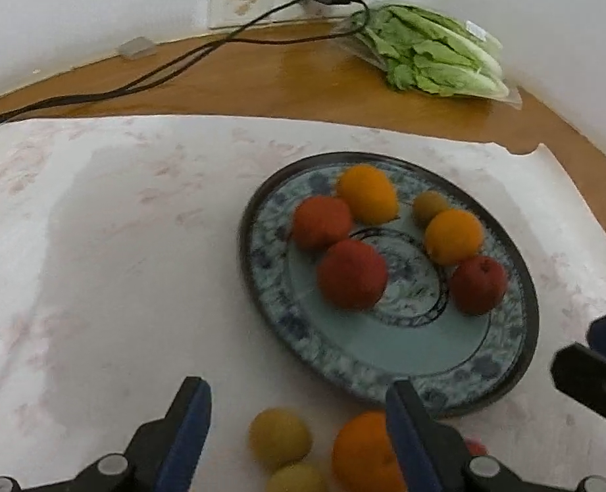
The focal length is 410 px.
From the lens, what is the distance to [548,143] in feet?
1.43

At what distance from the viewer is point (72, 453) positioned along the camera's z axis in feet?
0.42

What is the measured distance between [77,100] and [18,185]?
0.371ft

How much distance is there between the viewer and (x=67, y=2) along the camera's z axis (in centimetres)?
28.5

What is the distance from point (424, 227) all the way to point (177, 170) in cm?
16.2

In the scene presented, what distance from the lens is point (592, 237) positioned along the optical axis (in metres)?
0.30

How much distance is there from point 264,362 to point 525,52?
24.96 inches

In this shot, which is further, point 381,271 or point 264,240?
point 264,240

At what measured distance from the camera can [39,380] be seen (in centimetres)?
14.5

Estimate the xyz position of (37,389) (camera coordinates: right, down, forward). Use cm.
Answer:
(-11.7, 6.1, 14.2)

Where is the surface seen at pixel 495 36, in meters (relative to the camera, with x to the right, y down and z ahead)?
(0.316, -0.354, 0.551)

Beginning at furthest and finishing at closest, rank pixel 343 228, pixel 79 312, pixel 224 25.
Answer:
pixel 224 25
pixel 343 228
pixel 79 312

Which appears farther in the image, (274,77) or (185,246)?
(274,77)

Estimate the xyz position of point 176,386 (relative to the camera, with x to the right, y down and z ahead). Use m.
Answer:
(-0.055, 0.060, 0.160)

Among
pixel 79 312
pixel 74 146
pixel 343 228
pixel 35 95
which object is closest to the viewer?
pixel 79 312

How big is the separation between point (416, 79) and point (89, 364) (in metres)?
0.41

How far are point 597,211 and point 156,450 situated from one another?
1.549 ft

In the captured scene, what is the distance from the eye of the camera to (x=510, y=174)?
1.094ft

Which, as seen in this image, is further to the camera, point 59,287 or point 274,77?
point 274,77

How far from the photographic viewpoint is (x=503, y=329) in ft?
0.67

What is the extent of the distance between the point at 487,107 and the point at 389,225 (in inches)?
12.30

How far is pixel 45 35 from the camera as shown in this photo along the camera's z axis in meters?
0.29

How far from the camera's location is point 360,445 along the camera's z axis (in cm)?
13.2
